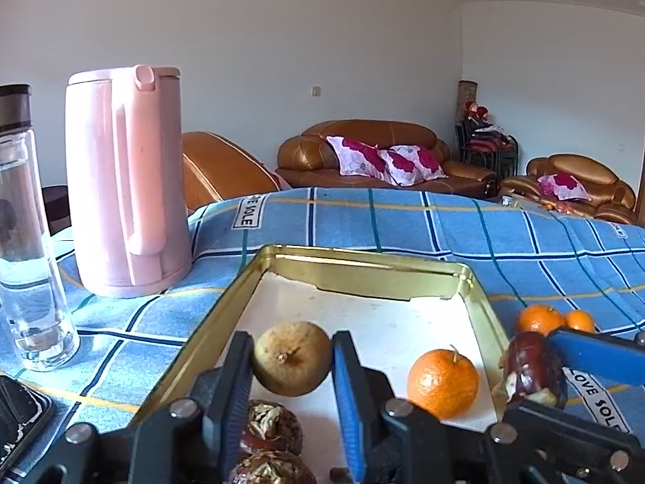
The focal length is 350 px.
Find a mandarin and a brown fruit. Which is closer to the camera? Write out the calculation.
Mandarin: pixel (442, 385), depth ≈ 17.6 cm
Brown fruit: pixel (293, 357), depth ≈ 10.3 cm
Comparison: 10.3 < 17.6
Closer to the camera: brown fruit
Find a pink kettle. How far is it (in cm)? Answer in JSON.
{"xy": [118, 205], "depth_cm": 28.9}
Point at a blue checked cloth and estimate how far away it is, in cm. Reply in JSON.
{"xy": [524, 251], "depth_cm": 38.5}
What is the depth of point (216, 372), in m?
0.094
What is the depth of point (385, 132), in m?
2.979
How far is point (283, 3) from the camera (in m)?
2.279
